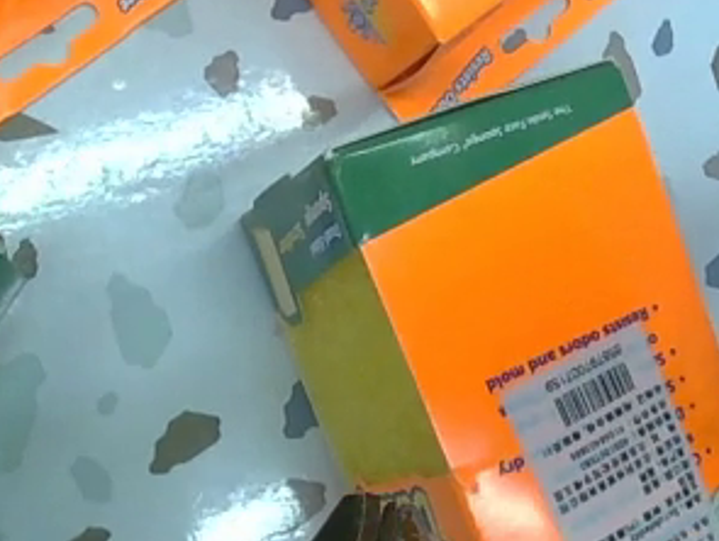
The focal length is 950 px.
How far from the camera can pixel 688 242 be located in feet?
0.906

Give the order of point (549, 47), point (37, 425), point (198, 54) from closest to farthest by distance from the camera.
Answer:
point (37, 425) → point (198, 54) → point (549, 47)

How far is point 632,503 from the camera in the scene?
0.176 meters

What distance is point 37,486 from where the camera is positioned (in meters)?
0.213

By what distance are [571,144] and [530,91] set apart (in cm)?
1.3

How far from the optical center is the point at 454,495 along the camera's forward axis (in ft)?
0.557

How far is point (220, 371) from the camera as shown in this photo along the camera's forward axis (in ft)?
0.751

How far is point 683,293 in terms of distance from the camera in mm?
186

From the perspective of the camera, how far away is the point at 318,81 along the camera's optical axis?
9.61 inches

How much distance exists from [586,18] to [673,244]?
10.6 centimetres

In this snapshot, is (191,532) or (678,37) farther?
(678,37)

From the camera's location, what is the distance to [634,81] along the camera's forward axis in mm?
275

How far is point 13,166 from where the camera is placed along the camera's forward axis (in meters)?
0.219

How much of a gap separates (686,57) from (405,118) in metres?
0.094

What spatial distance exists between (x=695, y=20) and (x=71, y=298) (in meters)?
0.195

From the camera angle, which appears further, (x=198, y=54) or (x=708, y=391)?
(x=198, y=54)

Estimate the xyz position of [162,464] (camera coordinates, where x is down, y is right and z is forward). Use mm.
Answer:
(45, -46, 222)

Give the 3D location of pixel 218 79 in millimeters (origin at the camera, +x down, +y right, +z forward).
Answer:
(-45, -33, 236)

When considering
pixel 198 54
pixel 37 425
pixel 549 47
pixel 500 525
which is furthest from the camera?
pixel 549 47

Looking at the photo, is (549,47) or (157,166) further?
(549,47)

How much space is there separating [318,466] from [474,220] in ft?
0.292

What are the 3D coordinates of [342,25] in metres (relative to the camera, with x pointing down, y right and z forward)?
(-0.059, -0.004, 0.238)

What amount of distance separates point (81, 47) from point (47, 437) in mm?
88
